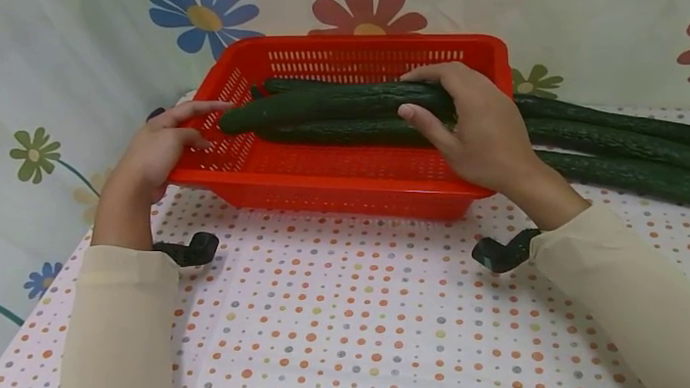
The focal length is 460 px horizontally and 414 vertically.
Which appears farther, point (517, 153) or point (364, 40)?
point (364, 40)

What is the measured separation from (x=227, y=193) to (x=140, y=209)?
0.125 meters

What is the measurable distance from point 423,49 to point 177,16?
32.0cm

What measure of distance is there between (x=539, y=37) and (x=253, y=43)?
35.2 cm

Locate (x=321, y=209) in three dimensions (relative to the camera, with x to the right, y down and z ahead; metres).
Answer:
(-0.028, 0.022, 0.563)

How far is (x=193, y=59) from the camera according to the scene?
71.8 cm

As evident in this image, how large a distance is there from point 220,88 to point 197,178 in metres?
0.136

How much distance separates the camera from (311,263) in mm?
509

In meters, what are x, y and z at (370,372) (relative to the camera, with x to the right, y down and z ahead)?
(0.024, 0.181, 0.412)

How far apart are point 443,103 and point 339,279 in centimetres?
22.5

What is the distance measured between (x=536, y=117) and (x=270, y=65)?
0.354 m

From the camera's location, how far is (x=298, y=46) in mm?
622

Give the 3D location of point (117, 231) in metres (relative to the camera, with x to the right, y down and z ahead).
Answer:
(-0.205, 0.039, 0.435)

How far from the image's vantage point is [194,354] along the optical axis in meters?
0.455

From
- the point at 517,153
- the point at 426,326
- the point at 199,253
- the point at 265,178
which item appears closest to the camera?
the point at 517,153

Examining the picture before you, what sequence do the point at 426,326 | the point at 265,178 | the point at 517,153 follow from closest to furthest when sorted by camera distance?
the point at 517,153 < the point at 426,326 < the point at 265,178

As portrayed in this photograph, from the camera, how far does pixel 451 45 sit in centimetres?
56.4

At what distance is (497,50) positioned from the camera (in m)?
0.536

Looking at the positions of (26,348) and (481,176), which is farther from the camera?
(26,348)

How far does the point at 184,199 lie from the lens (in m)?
0.605

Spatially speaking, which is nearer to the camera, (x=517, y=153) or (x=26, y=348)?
(x=517, y=153)

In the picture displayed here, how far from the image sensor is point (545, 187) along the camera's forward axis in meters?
0.352

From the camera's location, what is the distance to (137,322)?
400mm
